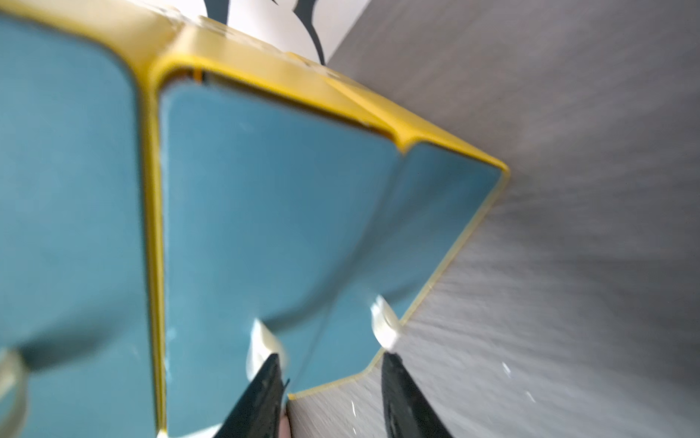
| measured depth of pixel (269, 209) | 7.8 centimeters |
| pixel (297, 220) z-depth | 8.5 centimeters |
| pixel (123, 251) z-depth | 6.7 centimeters |
